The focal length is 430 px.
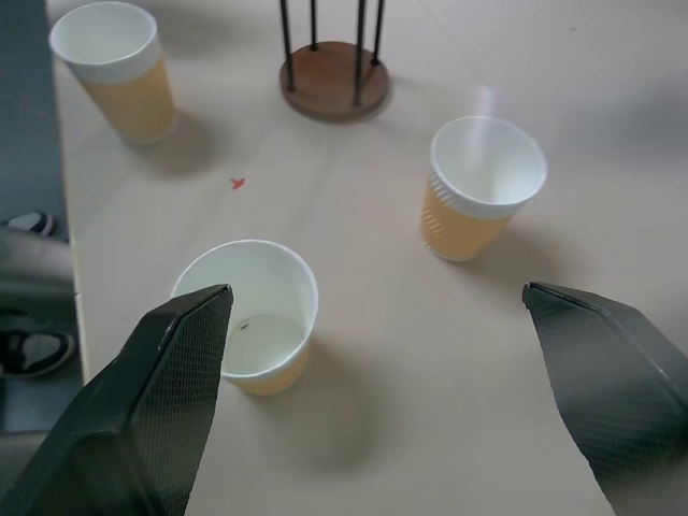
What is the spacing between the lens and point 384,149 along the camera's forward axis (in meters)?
0.366

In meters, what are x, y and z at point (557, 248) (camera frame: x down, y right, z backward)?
(-0.007, 0.170, -0.327)

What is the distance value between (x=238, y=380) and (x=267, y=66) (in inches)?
12.45

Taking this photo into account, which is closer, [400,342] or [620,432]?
[620,432]

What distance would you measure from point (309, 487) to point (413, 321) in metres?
0.123

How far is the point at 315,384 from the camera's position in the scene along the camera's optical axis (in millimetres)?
271

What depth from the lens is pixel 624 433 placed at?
69mm

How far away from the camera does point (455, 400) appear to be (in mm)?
271

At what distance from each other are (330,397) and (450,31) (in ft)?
1.300

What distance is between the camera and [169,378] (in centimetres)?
6.8

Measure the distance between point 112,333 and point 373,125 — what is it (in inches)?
10.53

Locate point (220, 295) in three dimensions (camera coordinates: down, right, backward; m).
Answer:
(0.008, -0.026, -0.094)

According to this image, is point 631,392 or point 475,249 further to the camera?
point 475,249

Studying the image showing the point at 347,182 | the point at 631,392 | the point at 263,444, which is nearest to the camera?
the point at 631,392

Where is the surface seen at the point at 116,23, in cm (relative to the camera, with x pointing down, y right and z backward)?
(-18.0, -17.0, -32.1)

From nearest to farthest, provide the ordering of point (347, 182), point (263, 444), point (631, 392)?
point (631, 392), point (263, 444), point (347, 182)

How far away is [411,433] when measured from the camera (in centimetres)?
26.0

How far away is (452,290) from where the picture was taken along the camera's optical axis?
30.8cm

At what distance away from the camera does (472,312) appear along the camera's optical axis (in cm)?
30.1

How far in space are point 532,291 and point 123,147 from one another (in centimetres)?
35.5

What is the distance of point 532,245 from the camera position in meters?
0.328

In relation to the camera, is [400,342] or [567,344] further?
[400,342]

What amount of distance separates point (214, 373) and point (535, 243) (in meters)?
0.302
